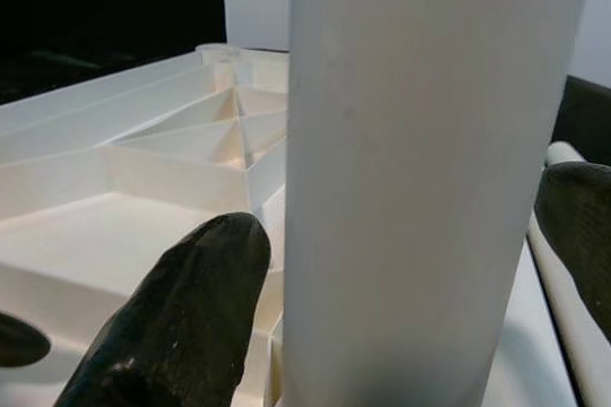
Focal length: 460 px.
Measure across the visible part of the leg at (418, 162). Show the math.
True size ~ 3.4 cm
Endpoints: (286, 159), (542, 166)
Size in pixels = sqrt((542 - 286)**2 + (166 - 159)**2) = 256 px
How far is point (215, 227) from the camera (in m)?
0.09
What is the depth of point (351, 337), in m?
0.07
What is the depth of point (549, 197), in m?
0.09
